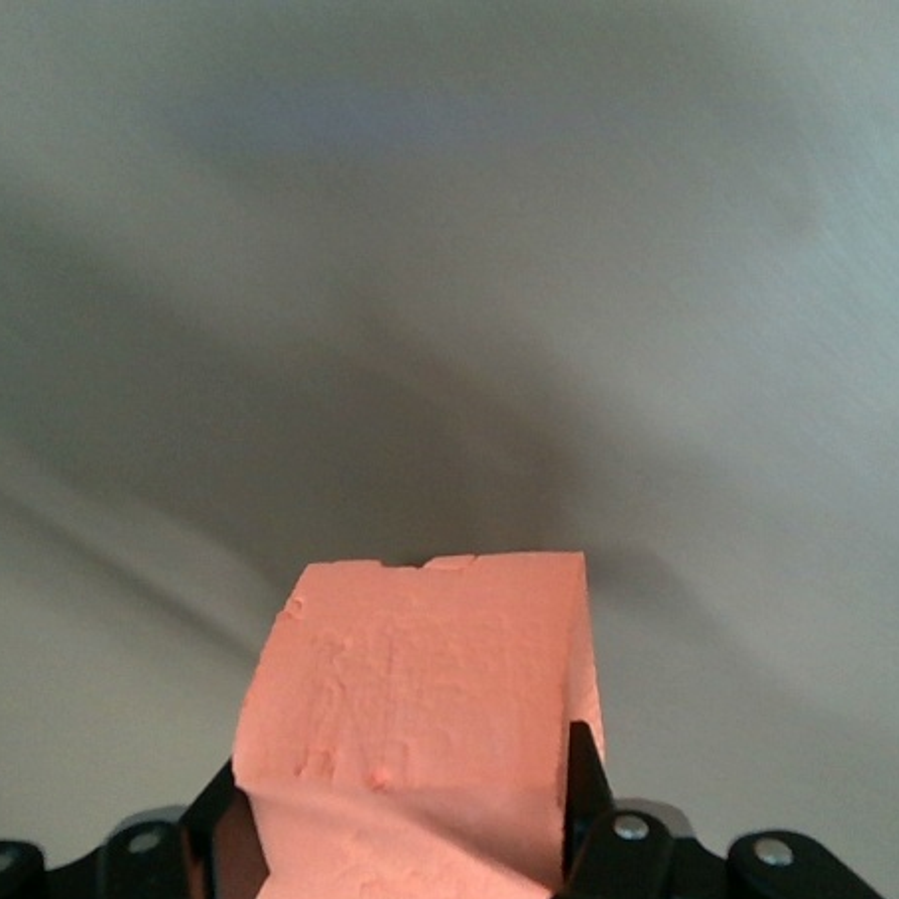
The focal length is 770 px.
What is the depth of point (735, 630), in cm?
19.6
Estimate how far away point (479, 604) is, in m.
0.15
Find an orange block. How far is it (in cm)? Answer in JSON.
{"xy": [415, 695], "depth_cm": 13.5}
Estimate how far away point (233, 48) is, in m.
0.16
